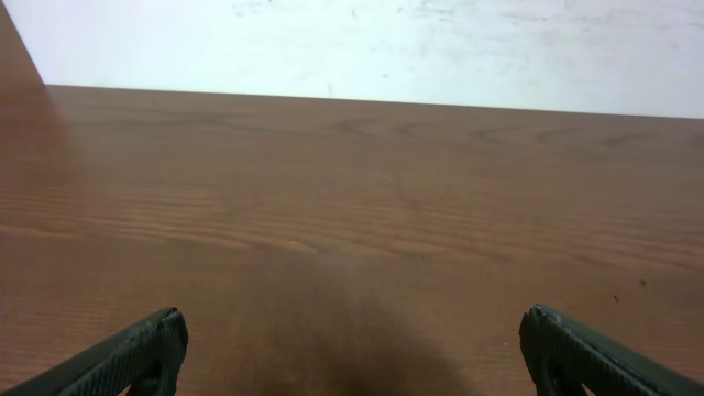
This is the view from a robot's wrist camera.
Please estimate how far pixel (562, 171) lies from pixel (29, 129). (in m) A rough figure will do. Number only.
Answer: 0.72
Please estimate how far pixel (419, 277) lies from pixel (642, 86). (in m) A rough figure will do. Number only.
Answer: 0.55
Please estimate how far pixel (94, 311) lies from pixel (663, 328). (in m) A rough figure will do. Number only.
Answer: 0.44
Is it pixel (663, 328) or pixel (339, 51) that's closer to the camera?
Answer: pixel (663, 328)
How far back from the lens is pixel (642, 86)? (in m) A rough figure will do. Number only.
Answer: 0.57
Checking: how far is pixel (29, 129) from my camera right now? (in m) A rough figure will do. Number only.
Answer: 0.49
